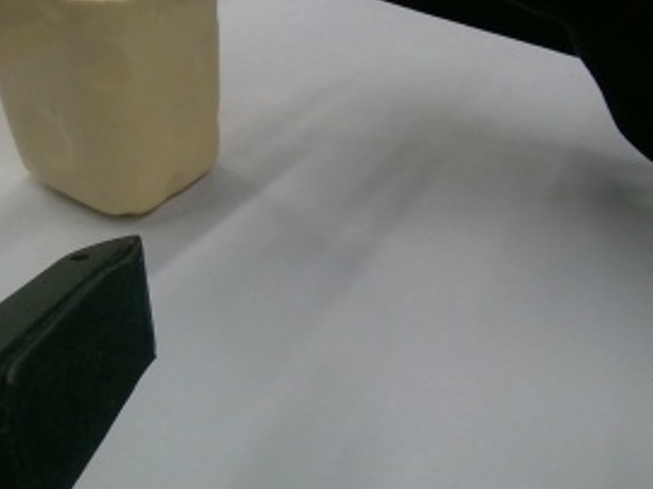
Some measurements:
- Less than 40 centimetres between the lens and point (324, 304)? True or false?
- True.
- the depth at point (251, 18)? Write numbers in words.
- Fifty centimetres.
- What's the range from the camera to point (99, 87)? Write numbers in words.
- Twenty-two centimetres.
- distance from point (254, 3) to point (99, 87)? Write numbers in words.
- Thirty-six centimetres.
- distance from camera to point (427, 186)? Write numbers in words.
- Thirty-three centimetres.
- 45 centimetres — is point (95, 59) closer than that to the camera? True or false?
- True.
- Using depth, how far is point (251, 18) from point (95, 59)? Write numbers in words.
- Thirty-two centimetres.
